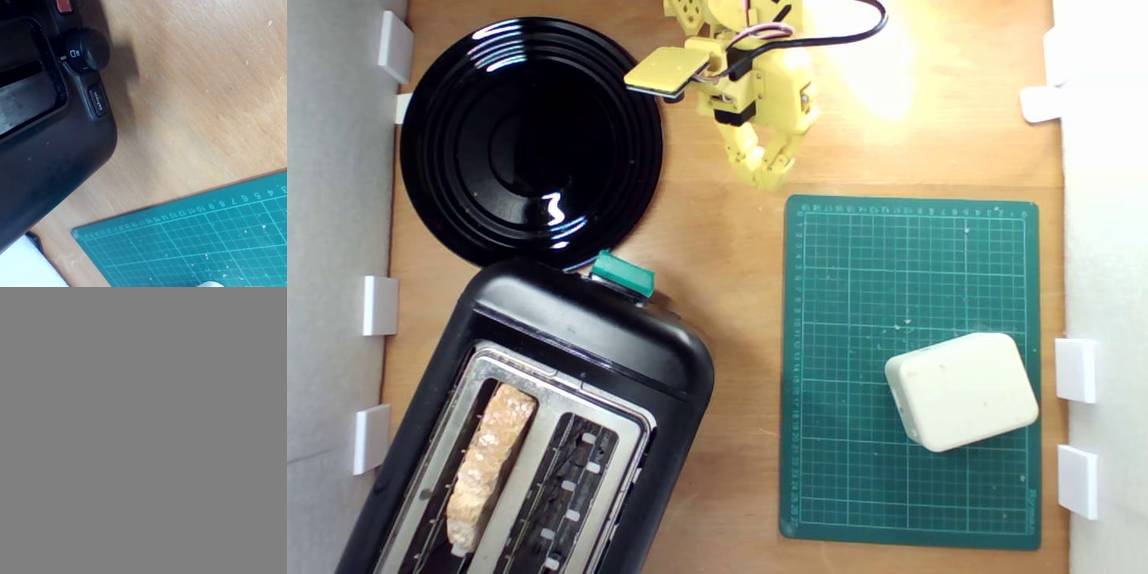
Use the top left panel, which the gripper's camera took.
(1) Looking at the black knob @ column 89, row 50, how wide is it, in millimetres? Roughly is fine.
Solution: 37
